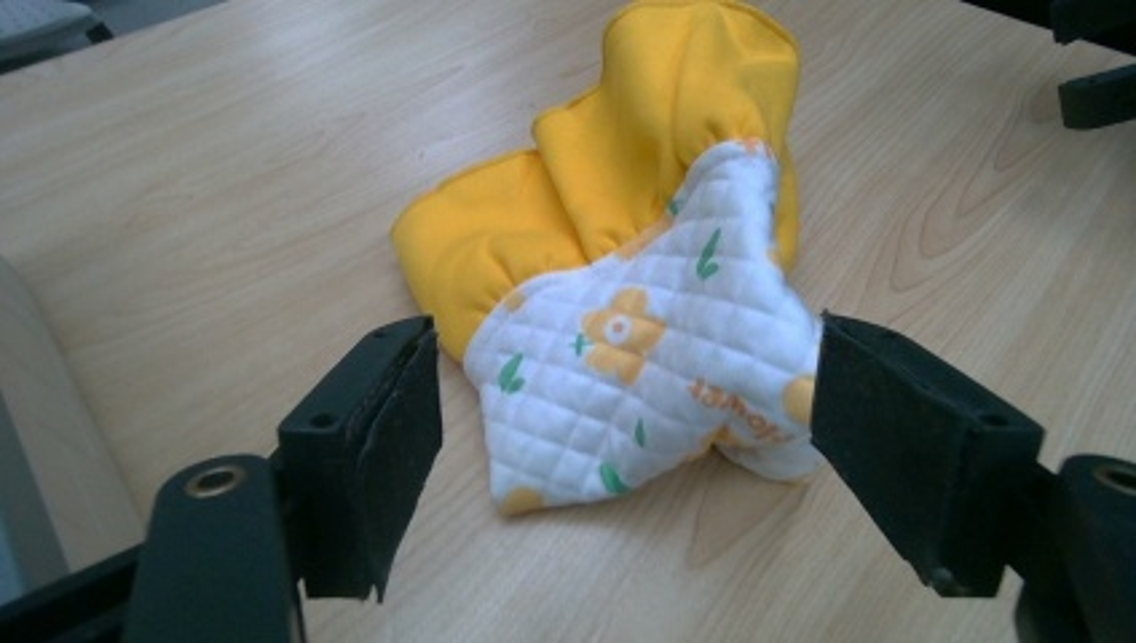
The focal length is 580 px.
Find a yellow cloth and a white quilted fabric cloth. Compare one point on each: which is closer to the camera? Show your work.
Yellow cloth: pixel (537, 210), depth ≈ 23.2 cm
White quilted fabric cloth: pixel (641, 357), depth ≈ 17.9 cm
Compare the depths: 17.9 < 23.2
Answer: white quilted fabric cloth
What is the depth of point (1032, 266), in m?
0.259
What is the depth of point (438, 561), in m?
0.182
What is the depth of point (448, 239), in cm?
22.6
